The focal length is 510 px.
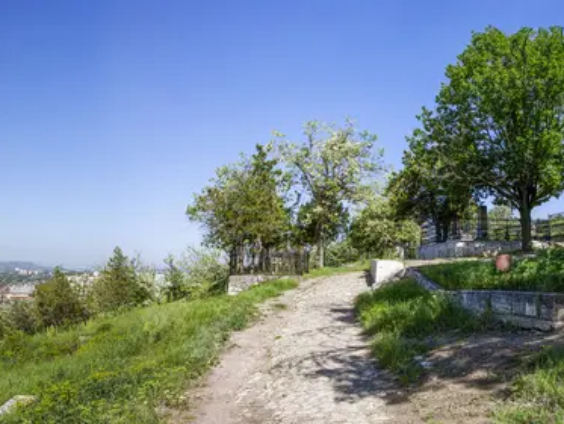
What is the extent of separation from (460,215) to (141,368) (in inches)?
1265

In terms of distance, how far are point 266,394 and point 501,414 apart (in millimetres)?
4273

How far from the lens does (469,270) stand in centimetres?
1399

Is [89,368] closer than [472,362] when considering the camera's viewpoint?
No

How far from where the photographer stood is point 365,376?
30.0 ft

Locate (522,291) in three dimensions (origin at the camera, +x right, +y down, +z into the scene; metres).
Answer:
(4.77, 1.58, 10.36)

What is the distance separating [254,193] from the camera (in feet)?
87.4

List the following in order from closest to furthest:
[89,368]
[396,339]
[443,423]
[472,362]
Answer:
[443,423] < [472,362] < [396,339] < [89,368]

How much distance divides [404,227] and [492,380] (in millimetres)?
30969

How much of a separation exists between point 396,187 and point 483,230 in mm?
9299

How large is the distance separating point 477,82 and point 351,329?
1761 cm

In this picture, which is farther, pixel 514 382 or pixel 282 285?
pixel 282 285

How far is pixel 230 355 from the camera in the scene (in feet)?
39.8

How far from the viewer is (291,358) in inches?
437

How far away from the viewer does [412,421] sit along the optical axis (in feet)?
21.9

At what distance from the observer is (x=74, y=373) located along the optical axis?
12.8 meters

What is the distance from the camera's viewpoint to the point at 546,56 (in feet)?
84.5

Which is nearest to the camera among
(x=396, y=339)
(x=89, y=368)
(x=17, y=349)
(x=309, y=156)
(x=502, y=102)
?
(x=396, y=339)

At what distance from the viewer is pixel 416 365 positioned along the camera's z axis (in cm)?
869

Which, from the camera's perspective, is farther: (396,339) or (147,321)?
(147,321)

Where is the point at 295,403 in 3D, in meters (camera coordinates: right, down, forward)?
(0.21, 3.09, 8.22)

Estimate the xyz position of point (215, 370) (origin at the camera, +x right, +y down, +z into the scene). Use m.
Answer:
(-1.45, 3.42, 10.92)

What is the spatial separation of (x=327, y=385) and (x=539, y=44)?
23973 millimetres
